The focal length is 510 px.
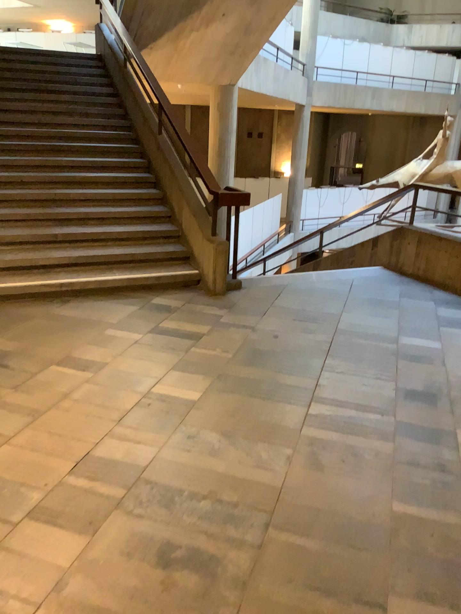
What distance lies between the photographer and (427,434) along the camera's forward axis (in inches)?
104

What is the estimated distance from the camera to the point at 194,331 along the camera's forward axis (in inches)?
152

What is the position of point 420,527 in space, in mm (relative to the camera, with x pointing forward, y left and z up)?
(2023, -754, -900)

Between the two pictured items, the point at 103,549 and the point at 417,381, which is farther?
the point at 417,381

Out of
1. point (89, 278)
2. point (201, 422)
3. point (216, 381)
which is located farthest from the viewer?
point (89, 278)

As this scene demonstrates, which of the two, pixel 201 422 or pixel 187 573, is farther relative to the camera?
pixel 201 422

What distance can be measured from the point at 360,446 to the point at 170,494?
0.98m

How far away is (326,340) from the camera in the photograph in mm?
3814

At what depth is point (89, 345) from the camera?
3529mm

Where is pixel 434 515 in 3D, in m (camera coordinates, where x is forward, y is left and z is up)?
(2.09, -0.84, -0.88)

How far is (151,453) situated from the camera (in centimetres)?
240

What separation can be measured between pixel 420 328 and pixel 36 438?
2.99m

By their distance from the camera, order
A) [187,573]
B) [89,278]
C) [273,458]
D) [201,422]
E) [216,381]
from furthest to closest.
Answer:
[89,278], [216,381], [201,422], [273,458], [187,573]

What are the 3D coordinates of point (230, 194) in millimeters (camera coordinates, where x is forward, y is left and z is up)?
(4488, -8, 931)

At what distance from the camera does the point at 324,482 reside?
226cm

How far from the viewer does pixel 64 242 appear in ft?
15.9

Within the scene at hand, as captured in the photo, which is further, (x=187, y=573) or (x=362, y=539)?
(x=362, y=539)

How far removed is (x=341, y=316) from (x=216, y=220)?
1.43 meters

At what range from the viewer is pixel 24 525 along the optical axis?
194cm

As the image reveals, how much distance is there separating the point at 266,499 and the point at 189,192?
3.37m

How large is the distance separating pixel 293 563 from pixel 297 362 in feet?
5.61

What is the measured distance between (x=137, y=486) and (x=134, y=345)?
1495mm

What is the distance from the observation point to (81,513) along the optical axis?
2.01m
